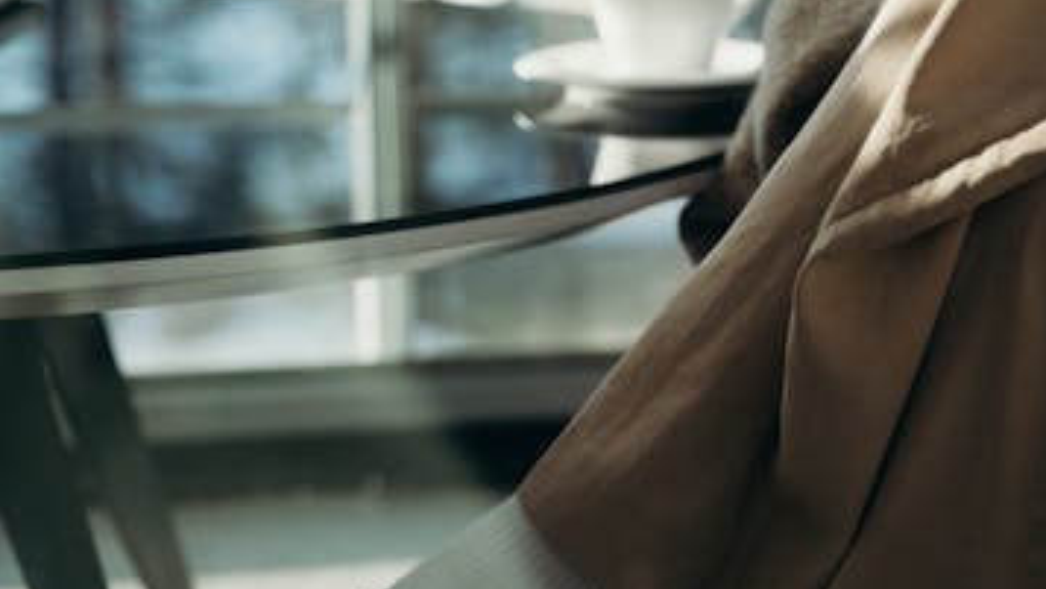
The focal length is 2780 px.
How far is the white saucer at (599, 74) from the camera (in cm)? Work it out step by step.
Edge pixels: (513, 65), (761, 65)
Physical size: about 14.0 cm
Size in the image = 761 - 513 = 248 px
Distance from the camera = focal length * physical size / size in the image = 2780 * 14.0 / 248 = 156.9 cm
